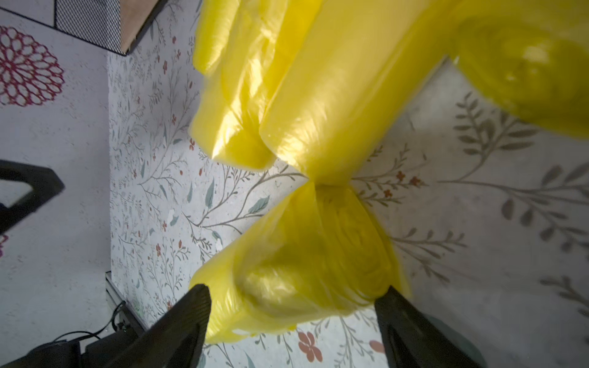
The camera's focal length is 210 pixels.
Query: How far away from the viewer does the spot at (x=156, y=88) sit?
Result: roughly 12.5 in
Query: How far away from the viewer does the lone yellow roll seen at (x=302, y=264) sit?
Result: roughly 3.5 in
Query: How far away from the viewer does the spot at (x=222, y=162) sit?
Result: roughly 4.6 in
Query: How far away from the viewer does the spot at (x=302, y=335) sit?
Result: roughly 5.5 in
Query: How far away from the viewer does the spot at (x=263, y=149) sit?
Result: roughly 4.6 in
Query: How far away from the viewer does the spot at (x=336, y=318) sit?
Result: roughly 4.9 in
